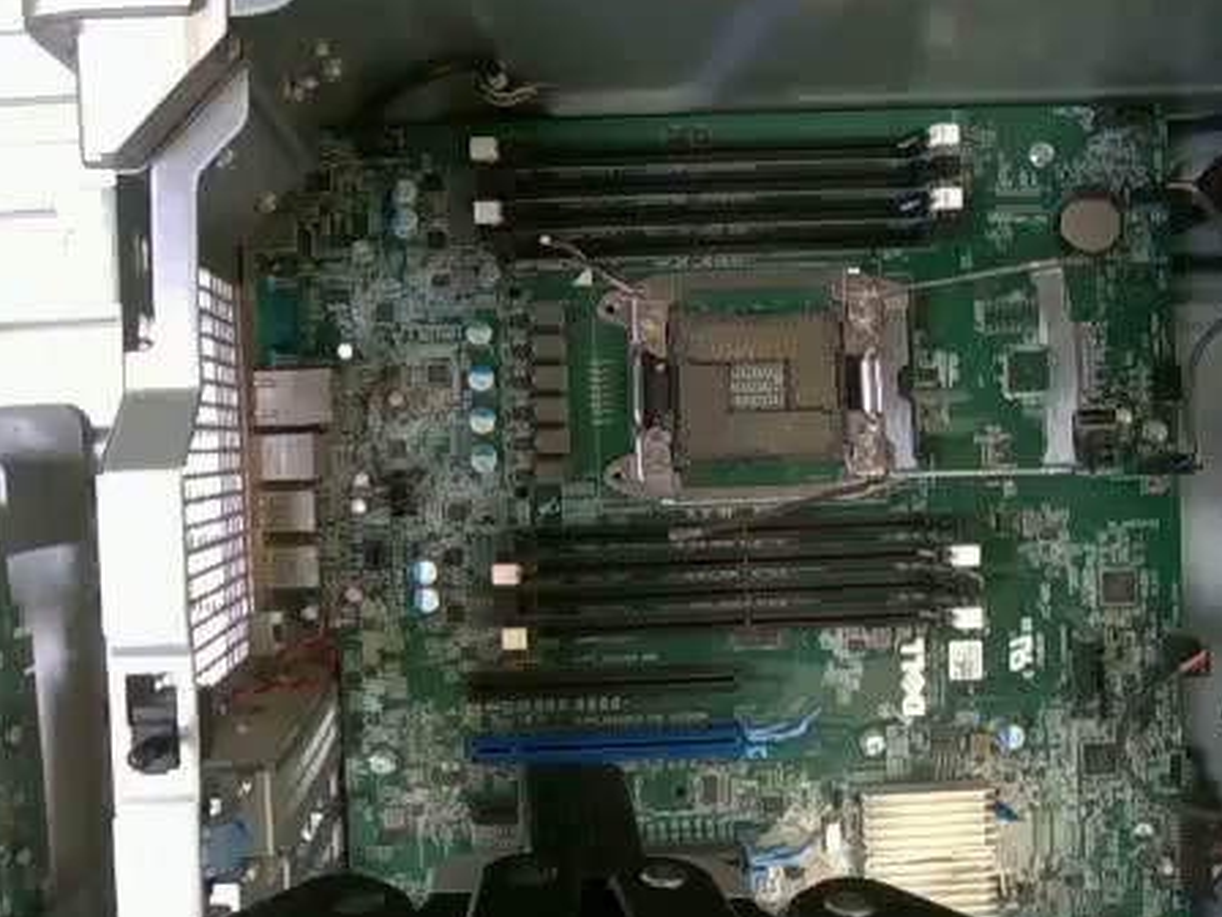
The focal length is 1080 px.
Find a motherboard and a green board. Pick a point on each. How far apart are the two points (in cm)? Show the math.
Motherboard: pixel (721, 454), depth ≈ 35.5 cm
Green board: pixel (1078, 547), depth ≈ 35.5 cm
Offset across the image ≈ 12.4 cm
Depth offset = 35.5 − 35.5 = 0.0 cm
Straight-line distance = √(offset across the image² + depth offset²) = √(12.4² + 0.0²) = 12.4 cm
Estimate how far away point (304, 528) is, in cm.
34.2
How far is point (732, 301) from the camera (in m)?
0.355
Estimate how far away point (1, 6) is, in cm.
37.8
